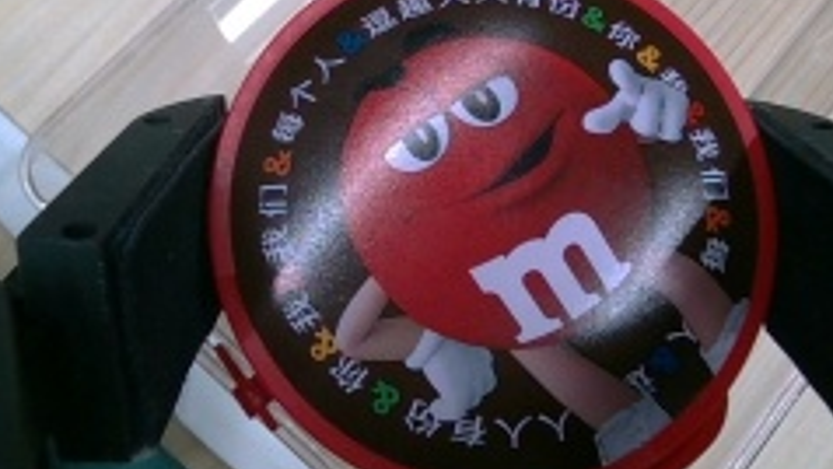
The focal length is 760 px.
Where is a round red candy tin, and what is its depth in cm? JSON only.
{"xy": [495, 211], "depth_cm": 8.0}
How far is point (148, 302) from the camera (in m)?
0.073
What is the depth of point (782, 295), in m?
0.090
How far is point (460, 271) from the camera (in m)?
0.080
